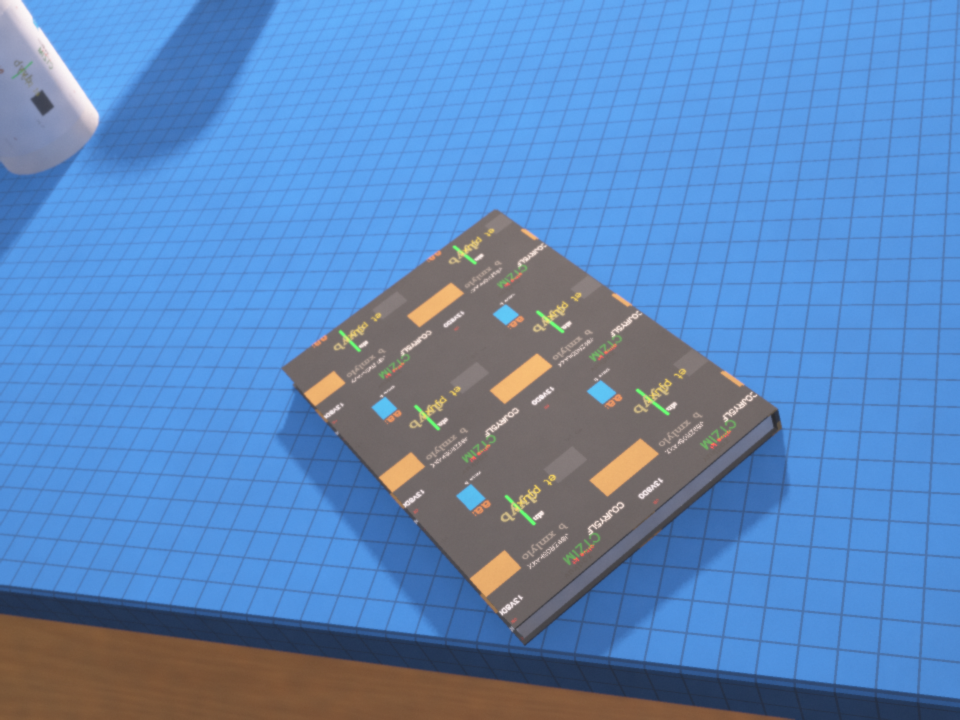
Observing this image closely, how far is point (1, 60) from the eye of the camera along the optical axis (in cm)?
69.6

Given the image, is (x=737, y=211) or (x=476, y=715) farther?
(x=476, y=715)

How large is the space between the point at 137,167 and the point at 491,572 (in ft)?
1.323

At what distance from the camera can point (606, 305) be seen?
0.499m

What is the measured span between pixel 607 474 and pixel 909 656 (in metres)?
0.122

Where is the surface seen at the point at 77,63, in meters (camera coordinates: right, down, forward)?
(-0.282, -0.208, 0.830)

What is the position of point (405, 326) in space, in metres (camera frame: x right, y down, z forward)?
(-0.033, -0.015, 0.529)

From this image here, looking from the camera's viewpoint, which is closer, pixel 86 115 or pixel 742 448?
pixel 742 448

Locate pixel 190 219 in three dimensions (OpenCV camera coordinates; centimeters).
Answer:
(-16.2, -7.8, 66.1)

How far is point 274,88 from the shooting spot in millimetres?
724

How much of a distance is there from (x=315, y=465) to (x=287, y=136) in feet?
0.821

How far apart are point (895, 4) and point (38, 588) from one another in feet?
1.609

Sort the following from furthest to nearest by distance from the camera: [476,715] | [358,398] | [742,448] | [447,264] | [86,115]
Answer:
[476,715]
[86,115]
[447,264]
[358,398]
[742,448]

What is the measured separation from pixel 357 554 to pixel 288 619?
3.6 cm

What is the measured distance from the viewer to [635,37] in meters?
0.640

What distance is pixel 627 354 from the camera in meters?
0.478

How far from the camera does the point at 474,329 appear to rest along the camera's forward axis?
51.4cm

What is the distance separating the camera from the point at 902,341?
0.456m

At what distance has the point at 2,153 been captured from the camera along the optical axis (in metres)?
0.741

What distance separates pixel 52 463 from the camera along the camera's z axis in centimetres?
56.5

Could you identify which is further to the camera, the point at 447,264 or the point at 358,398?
the point at 447,264

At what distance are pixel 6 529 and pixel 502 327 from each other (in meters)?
0.248

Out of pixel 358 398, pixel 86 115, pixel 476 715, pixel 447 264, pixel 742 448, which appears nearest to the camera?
pixel 742 448
